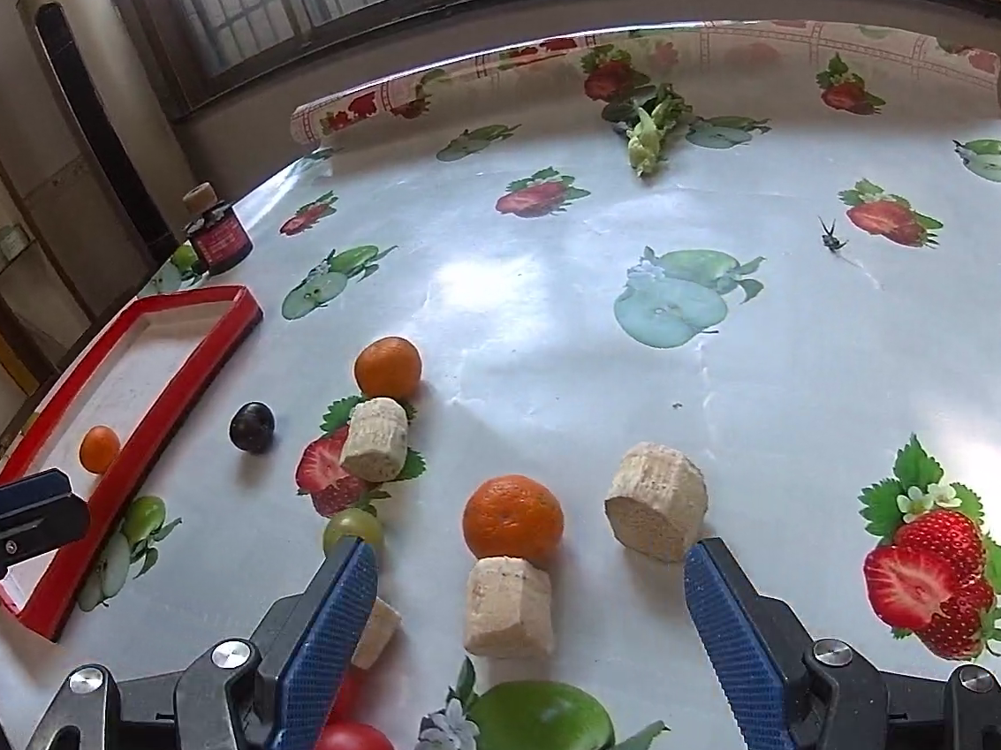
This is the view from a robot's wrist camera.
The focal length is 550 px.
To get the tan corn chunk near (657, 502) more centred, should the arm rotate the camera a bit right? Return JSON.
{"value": "yes"}
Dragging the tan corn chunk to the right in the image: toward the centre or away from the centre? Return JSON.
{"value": "away from the centre"}
